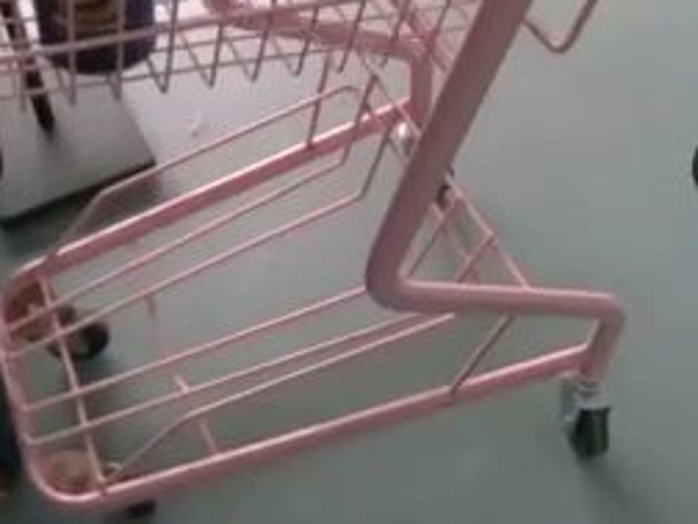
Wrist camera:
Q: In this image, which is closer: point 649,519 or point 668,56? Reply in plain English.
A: Of point 649,519 and point 668,56, the lower depth value goes to point 649,519.
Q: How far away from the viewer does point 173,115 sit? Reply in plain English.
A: Point 173,115 sits 132.0 cm from the camera.
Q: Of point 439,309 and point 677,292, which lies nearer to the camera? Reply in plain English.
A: Comparing point 439,309 and point 677,292, the smaller distance from the camera belongs to point 439,309.
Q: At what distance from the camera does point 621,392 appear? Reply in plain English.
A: Point 621,392 appears at a camera distance of 110.2 cm.
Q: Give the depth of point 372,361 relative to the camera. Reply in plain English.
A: The distance between the lens and point 372,361 is 107.3 cm.
